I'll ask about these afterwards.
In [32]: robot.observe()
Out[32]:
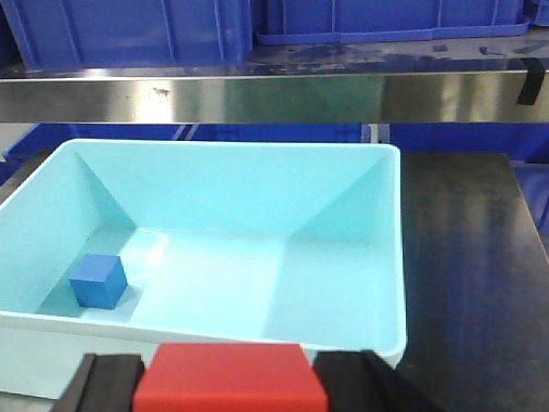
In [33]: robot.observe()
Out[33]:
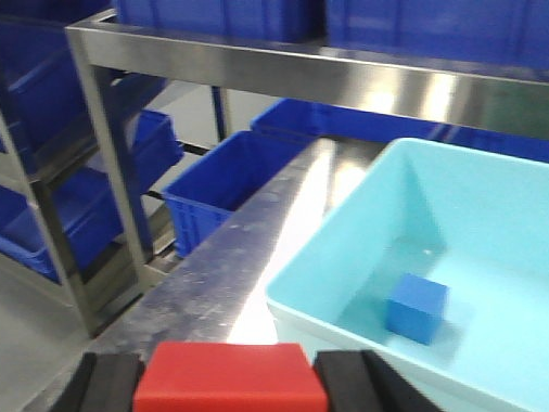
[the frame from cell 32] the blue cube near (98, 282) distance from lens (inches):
18
